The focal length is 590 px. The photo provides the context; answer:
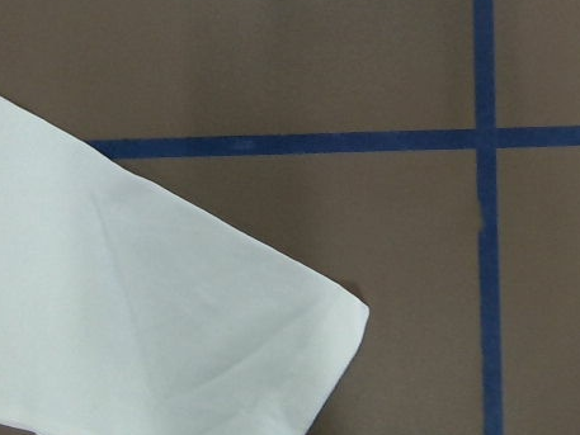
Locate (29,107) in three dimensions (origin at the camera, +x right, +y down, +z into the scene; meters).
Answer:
(-0.131, -0.056, 0.305)

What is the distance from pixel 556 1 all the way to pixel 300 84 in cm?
13.2

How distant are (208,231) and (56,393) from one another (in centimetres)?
11.5

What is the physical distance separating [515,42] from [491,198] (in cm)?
7.8

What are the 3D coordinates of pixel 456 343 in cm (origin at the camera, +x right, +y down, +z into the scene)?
(8.3, 6.3, 29.3)

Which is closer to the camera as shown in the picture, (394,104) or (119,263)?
(394,104)

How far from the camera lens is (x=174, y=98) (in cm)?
29.7

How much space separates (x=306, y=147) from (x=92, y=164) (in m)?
0.108

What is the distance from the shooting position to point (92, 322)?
1.018ft

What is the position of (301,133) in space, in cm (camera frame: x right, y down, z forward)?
(0.6, -4.2, 29.1)

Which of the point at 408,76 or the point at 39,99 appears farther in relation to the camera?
the point at 39,99

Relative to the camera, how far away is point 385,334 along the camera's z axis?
0.973 ft

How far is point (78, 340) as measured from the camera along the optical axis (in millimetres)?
312

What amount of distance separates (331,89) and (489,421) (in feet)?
0.605

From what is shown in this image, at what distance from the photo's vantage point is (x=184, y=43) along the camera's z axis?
294mm

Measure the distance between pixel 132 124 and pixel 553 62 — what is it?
211 mm

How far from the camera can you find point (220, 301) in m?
0.301

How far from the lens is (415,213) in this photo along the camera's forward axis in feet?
0.947

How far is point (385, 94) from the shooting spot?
0.934ft

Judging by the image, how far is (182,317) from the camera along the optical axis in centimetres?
30.4
